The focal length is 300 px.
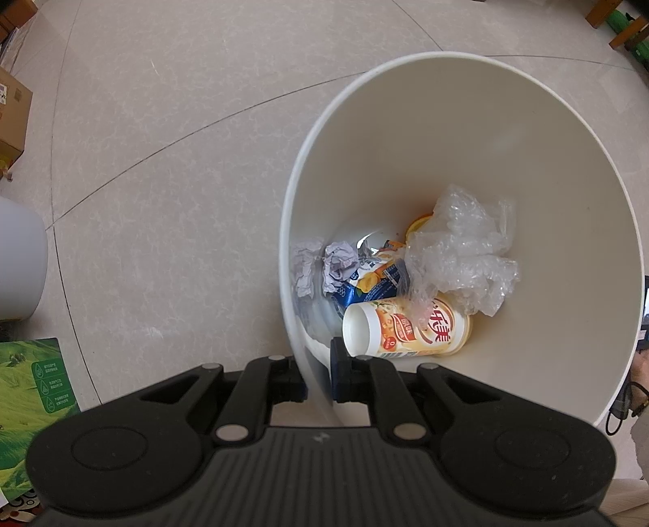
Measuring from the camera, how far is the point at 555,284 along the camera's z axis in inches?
7.79

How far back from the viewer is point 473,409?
62mm

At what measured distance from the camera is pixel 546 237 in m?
0.203

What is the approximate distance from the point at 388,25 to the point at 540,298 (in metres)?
0.538

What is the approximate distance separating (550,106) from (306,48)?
43.2cm

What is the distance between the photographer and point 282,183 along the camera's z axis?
383mm

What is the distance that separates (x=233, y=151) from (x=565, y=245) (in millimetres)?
401

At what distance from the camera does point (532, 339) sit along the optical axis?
209 mm

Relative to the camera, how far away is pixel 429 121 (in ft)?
0.571

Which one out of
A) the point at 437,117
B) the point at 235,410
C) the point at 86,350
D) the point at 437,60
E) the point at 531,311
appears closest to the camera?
the point at 235,410

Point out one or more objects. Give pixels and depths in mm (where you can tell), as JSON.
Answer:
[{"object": "clear plastic bag", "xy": [466, 251]}, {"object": "milk-tea cup", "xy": [410, 328], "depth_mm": 259}, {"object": "green box", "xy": [29, 401]}, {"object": "blue carton", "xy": [377, 281], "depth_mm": 308}, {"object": "cardboard box", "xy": [12, 109]}, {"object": "white container", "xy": [20, 264]}]

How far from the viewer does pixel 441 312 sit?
10.24 inches

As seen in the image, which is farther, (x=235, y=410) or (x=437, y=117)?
(x=437, y=117)

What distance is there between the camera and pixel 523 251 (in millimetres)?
230

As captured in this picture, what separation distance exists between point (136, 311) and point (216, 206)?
0.182 metres

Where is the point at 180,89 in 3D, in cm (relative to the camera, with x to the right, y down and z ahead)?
(-23.3, -30.5, 39.6)

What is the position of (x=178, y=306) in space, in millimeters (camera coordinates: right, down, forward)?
(-185, 40, 364)

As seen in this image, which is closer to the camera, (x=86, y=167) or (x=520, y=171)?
(x=520, y=171)
